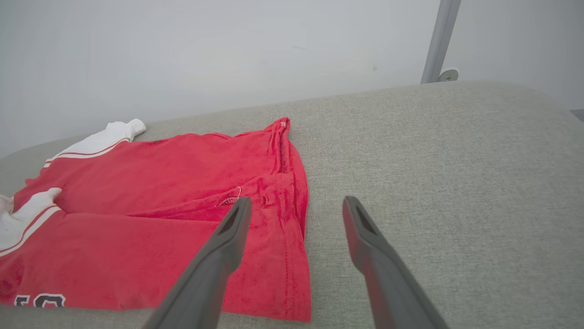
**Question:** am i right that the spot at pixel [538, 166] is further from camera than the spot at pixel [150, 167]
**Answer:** Nope.

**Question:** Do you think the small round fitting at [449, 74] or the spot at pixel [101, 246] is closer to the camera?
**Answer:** Checking the small round fitting at [449, 74] against the spot at pixel [101, 246], the one with less depth is the spot at pixel [101, 246].

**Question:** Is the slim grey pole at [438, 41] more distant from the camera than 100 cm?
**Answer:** Nope.

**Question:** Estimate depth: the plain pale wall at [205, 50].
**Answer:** From the lens, the plain pale wall at [205, 50] is about 45 cm away.

